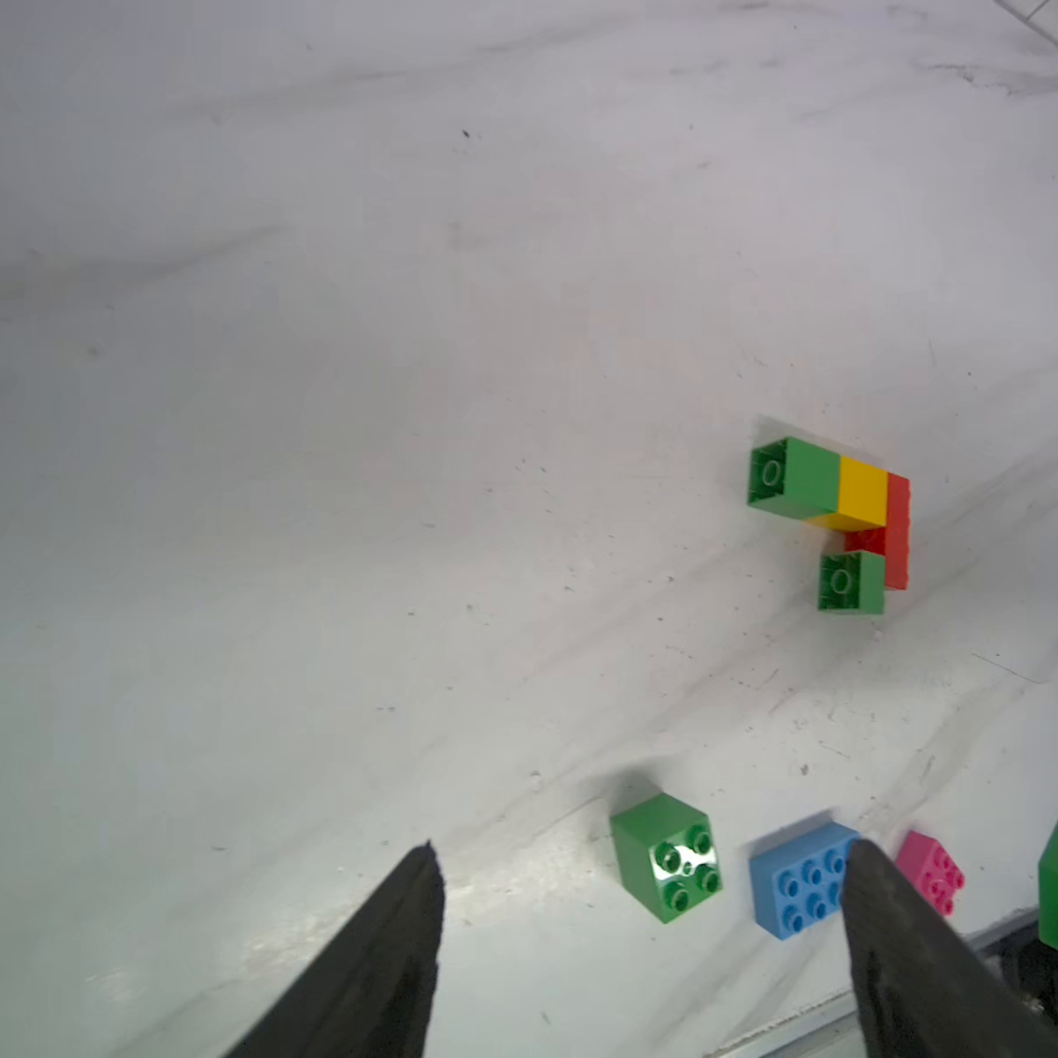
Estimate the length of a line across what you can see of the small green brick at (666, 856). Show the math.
Real span ≈ 4.5 cm
Edge pixels: (620, 870), (714, 843)
Span in the image = √((714 - 620)² + (870 - 843)²) = 98 px
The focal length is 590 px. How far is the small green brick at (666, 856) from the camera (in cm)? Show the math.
Distance from the camera = focal length · real span / span in the image = 590 · 4.5 / 98 = 27.1 cm
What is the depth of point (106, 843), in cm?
19.5
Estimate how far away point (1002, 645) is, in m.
0.44
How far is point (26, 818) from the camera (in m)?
0.19
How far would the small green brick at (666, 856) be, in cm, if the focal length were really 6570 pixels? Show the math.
Distance from the camera = focal length · real span / span in the image = 6570 · 4.5 / 98 = 301.7 cm
